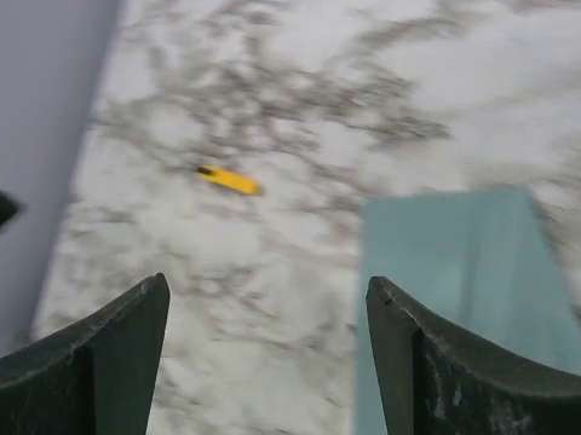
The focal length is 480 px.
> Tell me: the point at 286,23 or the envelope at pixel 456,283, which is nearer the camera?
The envelope at pixel 456,283.
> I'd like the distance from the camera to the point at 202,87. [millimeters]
563 millimeters.
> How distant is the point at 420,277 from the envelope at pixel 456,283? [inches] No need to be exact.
1 inch.
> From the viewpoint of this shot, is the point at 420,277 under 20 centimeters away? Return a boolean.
False
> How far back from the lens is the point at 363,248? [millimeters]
396 millimeters.
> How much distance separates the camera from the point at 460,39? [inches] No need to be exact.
15 inches.
